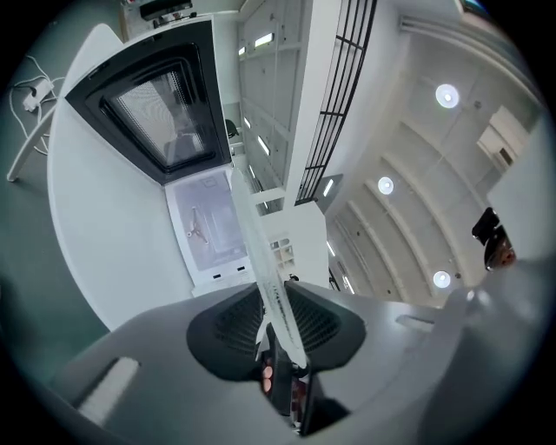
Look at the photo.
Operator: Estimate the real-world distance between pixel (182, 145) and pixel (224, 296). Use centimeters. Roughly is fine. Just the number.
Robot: 36
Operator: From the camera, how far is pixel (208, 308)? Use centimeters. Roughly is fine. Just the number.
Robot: 6
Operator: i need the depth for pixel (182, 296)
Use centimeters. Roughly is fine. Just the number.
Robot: 26
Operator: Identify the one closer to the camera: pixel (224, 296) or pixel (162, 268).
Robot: pixel (224, 296)
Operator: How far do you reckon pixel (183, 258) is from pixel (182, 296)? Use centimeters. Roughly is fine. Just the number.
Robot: 11
